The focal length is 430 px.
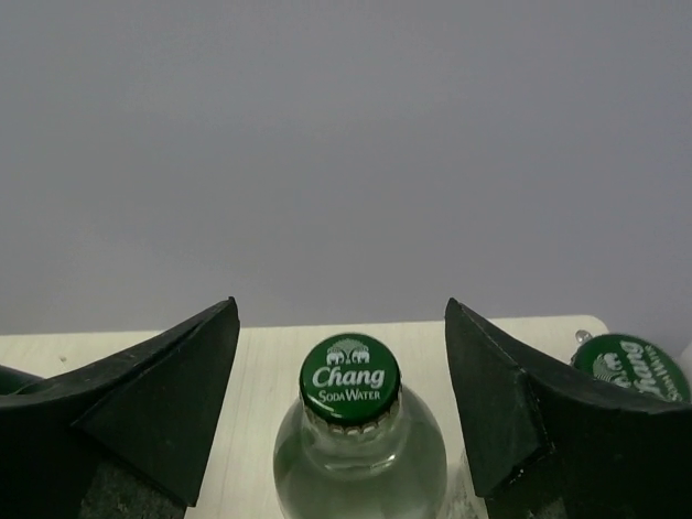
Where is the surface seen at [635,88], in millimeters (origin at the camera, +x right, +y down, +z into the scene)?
(247, -146, 361)

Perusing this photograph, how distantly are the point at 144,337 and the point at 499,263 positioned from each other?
1.271 ft

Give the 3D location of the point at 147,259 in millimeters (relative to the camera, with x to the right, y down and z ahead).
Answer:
(-233, 0, 510)

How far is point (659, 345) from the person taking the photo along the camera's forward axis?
644 mm

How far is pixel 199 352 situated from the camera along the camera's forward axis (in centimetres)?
11.6

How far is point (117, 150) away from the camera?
406 millimetres

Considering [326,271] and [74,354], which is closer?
[74,354]

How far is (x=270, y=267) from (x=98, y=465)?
0.45 metres

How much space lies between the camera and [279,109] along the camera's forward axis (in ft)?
1.23

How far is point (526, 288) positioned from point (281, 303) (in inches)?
12.37

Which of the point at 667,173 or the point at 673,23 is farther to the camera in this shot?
the point at 667,173

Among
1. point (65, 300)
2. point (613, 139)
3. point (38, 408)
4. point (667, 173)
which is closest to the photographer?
point (38, 408)

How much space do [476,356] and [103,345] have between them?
12.42 inches

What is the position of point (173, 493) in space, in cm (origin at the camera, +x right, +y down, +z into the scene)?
(-4.0, 5.4, 10.0)

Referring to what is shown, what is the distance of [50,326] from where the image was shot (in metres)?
0.61

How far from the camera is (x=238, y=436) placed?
0.27 meters

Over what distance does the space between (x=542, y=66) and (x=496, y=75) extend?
0.123 ft

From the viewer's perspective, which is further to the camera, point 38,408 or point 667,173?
point 667,173

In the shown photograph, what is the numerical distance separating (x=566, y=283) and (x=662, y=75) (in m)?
0.27

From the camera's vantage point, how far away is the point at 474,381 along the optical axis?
109 mm

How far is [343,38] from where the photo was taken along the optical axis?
13.07 inches

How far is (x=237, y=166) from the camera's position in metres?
0.42

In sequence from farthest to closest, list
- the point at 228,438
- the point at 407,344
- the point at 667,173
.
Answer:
the point at 667,173
the point at 407,344
the point at 228,438
